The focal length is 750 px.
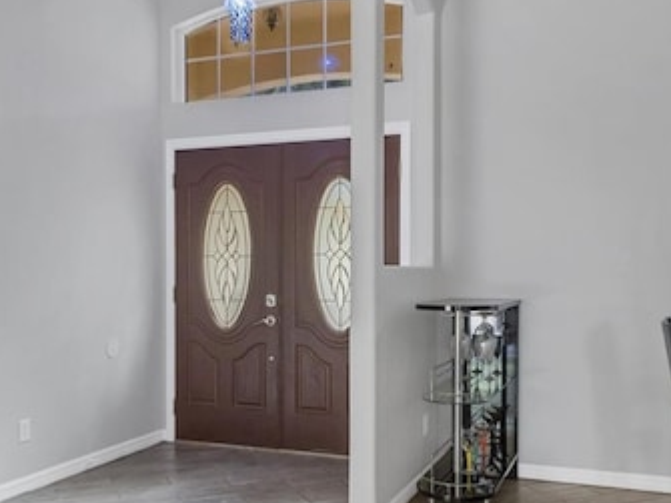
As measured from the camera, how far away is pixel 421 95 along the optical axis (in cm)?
448

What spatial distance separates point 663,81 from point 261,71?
102 inches

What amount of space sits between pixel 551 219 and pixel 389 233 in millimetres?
1040

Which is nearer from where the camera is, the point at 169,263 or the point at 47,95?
the point at 47,95

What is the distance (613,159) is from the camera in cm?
424

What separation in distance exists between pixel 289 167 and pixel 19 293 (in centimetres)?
191

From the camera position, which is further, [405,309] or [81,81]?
[81,81]

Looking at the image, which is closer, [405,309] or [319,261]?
[405,309]

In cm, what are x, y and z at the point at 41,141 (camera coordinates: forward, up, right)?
(435, 62, -168)

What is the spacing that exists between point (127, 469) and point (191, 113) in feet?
8.09

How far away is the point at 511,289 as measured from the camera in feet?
14.6

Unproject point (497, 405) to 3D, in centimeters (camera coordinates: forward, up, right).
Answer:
(405, -84, 88)

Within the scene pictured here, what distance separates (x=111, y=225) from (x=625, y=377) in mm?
3302

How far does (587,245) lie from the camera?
4.28m

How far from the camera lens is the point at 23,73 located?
13.8 feet

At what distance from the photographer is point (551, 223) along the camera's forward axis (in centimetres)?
436

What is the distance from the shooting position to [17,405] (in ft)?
13.6

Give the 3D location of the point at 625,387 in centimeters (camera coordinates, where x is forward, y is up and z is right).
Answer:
(418, -77, 163)

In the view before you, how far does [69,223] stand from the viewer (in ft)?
15.0

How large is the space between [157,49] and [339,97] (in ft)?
4.69

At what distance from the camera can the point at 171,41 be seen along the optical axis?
17.9ft
